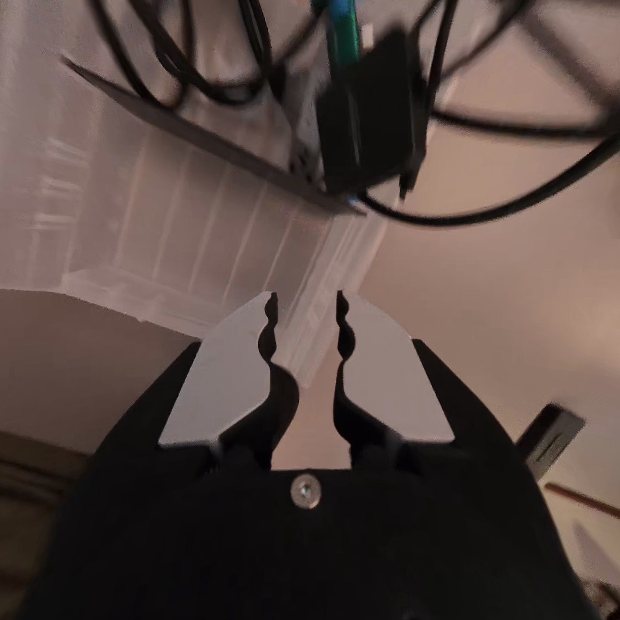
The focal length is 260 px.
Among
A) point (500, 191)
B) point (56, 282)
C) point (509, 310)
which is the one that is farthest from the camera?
point (509, 310)

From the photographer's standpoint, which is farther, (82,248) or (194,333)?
(194,333)

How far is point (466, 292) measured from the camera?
306 mm

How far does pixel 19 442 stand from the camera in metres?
0.306

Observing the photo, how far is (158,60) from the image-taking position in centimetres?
20.3

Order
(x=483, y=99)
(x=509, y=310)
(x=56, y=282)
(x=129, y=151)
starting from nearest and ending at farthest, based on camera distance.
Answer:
(x=56, y=282) < (x=129, y=151) < (x=483, y=99) < (x=509, y=310)

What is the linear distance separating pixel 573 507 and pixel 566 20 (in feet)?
2.434

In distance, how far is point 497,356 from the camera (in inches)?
13.33

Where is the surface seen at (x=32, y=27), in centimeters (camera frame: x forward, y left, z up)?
(13.1, 14.0, 14.2)

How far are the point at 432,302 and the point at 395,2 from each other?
0.265 meters

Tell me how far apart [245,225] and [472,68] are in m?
0.253

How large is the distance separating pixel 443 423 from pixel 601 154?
4.75 inches

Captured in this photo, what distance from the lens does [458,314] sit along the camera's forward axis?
0.314m

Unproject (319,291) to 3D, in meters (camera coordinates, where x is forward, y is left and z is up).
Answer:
(0.268, -0.010, 0.019)

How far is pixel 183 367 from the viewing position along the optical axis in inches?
3.28

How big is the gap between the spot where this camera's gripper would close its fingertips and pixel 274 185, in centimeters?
15.5

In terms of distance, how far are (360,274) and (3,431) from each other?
0.439 metres

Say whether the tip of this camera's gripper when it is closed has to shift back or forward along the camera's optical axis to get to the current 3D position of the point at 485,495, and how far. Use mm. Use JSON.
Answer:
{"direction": "back", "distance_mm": 92}

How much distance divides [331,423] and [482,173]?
0.331 meters

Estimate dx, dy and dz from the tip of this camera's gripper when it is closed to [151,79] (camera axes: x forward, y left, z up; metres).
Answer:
(0.068, 0.129, 0.181)

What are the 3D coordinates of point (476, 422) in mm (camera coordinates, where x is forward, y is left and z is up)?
(67, -43, -29)

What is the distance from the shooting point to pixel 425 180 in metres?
0.262

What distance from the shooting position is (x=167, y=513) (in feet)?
0.155

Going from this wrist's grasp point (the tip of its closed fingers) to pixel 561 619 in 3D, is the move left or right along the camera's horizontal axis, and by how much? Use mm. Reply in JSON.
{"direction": "right", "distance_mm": 38}

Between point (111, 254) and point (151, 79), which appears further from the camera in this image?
point (111, 254)

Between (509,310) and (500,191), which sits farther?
(509,310)

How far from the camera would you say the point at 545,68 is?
9.61 inches
